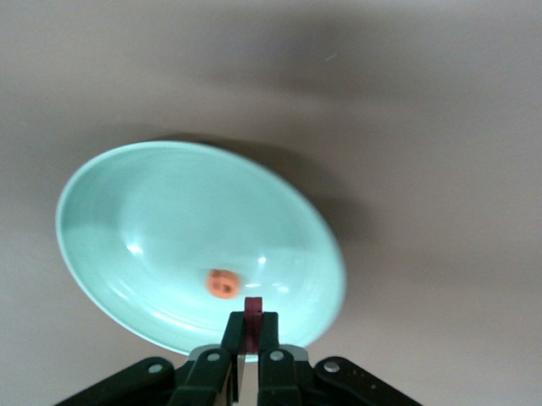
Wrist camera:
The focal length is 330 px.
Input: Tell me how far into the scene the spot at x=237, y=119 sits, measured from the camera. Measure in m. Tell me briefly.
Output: 0.188 m.
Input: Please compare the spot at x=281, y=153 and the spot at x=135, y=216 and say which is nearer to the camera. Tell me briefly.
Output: Should be the spot at x=281, y=153.
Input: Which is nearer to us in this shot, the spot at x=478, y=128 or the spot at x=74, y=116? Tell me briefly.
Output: The spot at x=478, y=128 is the nearer one.
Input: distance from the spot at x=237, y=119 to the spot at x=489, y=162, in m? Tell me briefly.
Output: 0.143 m or so.
